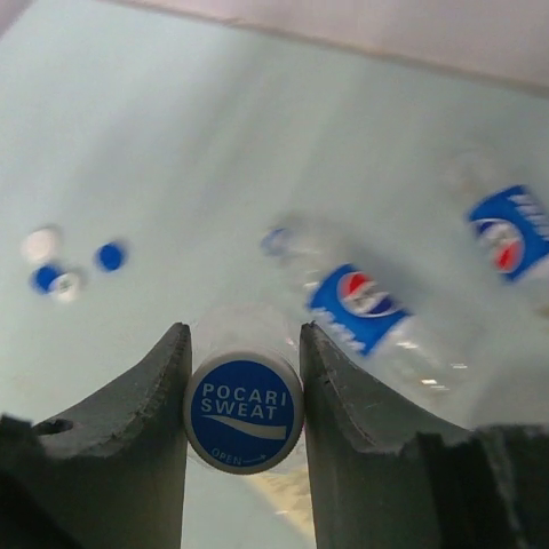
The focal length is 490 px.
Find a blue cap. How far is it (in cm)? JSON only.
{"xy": [243, 397], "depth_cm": 11.5}
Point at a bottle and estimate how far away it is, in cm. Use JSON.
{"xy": [532, 257], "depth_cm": 41.9}
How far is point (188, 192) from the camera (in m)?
0.580
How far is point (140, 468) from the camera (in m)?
0.077
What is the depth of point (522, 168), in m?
0.519
